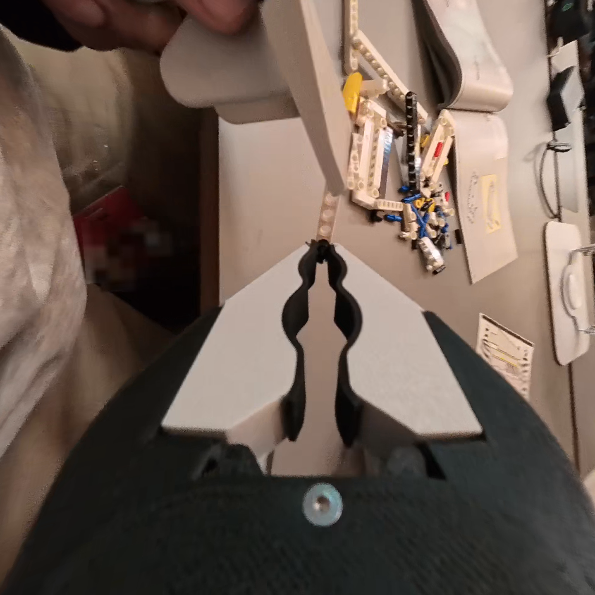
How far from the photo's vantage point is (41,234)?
0.498 feet

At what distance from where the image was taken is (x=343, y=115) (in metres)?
0.115

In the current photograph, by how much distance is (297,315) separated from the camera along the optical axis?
103 mm

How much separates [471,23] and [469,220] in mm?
227

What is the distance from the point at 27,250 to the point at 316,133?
0.401 feet

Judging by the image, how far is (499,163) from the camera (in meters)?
0.378

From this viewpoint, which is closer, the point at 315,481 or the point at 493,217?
the point at 315,481

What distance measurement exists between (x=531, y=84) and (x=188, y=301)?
59.2cm

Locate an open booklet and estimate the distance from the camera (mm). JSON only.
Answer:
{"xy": [464, 49], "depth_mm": 307}

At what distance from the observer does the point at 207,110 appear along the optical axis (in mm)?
200

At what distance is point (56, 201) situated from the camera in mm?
172

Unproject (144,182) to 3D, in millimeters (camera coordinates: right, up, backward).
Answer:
(-118, 91, -265)

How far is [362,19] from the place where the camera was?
0.264 meters

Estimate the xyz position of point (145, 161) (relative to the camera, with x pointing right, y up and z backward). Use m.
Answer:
(-0.116, 0.107, -0.261)

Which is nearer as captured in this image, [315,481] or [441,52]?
[315,481]

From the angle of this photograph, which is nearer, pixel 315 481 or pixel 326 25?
pixel 315 481

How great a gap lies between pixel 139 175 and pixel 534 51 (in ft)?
2.051

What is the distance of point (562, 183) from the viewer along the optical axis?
0.531 m
